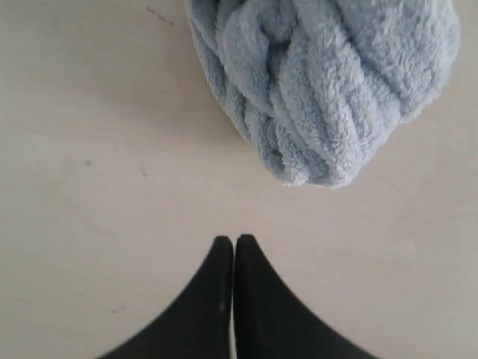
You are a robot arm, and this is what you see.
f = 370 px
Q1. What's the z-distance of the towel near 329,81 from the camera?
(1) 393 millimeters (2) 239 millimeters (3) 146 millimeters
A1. 3

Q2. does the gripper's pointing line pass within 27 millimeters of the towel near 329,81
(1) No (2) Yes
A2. 1

